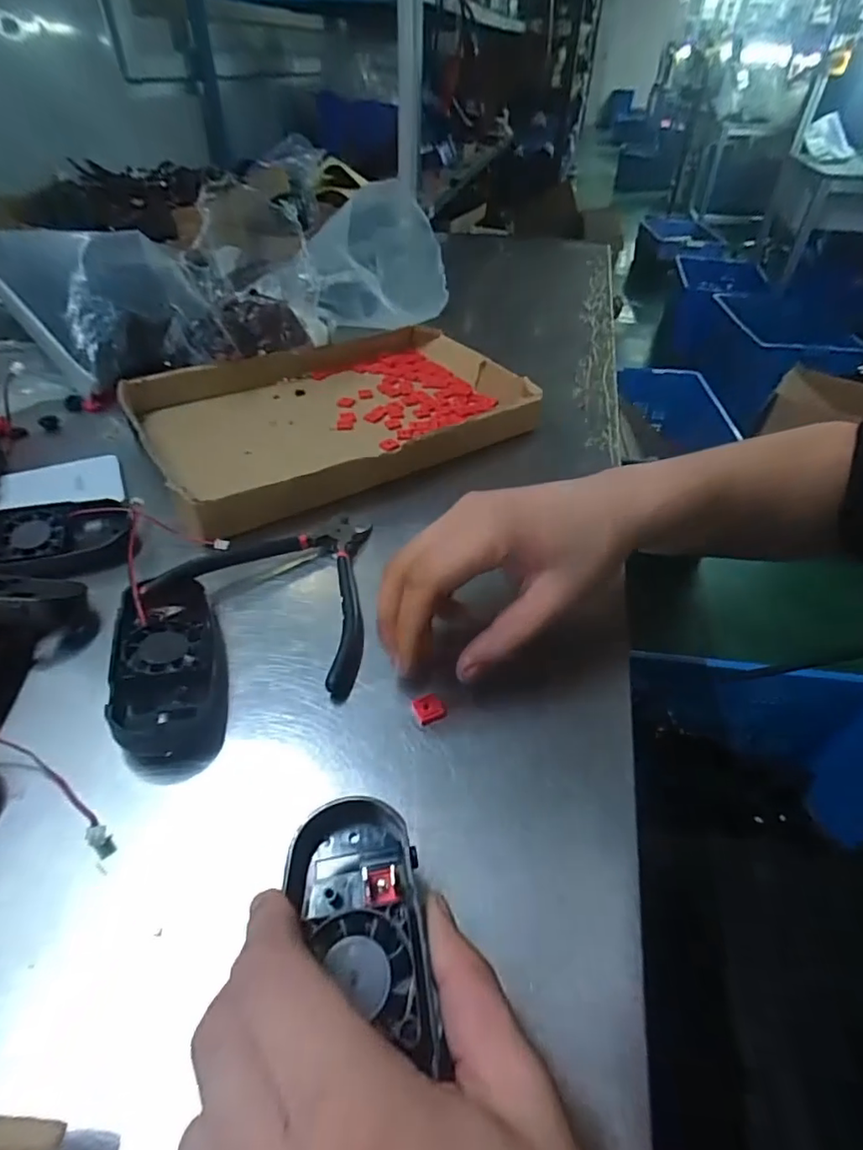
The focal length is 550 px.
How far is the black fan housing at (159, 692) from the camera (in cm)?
29.3
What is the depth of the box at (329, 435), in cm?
49.9
